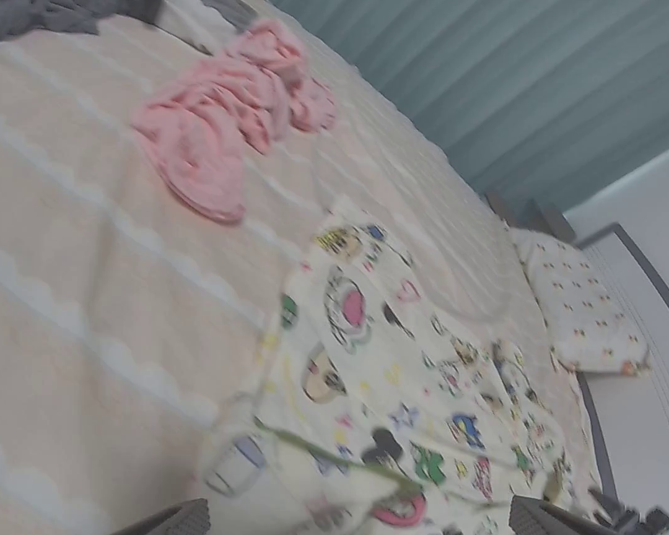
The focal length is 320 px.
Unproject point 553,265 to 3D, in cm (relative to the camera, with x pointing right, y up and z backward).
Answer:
(78.9, 4.2, -103.0)

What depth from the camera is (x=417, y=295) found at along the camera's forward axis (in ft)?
1.020

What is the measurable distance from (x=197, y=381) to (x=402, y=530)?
0.170 metres

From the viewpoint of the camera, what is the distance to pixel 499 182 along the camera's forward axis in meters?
1.535

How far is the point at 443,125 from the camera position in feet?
4.561

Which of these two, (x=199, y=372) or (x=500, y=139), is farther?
(x=500, y=139)

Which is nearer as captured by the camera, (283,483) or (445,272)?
(283,483)

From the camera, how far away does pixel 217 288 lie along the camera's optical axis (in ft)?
0.697

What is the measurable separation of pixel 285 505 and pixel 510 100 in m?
1.621

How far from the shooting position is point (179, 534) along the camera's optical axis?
0.216 ft

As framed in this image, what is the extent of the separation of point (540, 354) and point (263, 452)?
73.8 centimetres

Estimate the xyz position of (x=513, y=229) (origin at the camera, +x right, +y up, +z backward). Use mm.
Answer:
(726, 183, -1229)

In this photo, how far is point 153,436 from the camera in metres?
0.127

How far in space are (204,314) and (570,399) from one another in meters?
0.962

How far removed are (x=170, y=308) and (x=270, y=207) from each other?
0.483ft

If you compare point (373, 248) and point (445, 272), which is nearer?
point (373, 248)

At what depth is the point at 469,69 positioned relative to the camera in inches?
47.74

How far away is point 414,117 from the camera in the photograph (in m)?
1.394

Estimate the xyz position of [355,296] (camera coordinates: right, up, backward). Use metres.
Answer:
(0.018, -0.024, -0.268)

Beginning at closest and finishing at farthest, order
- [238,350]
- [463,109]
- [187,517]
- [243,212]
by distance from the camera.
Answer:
[187,517] → [238,350] → [243,212] → [463,109]

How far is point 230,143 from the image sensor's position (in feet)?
0.946

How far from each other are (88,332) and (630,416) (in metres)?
1.248

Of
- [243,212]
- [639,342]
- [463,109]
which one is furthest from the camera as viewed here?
[463,109]
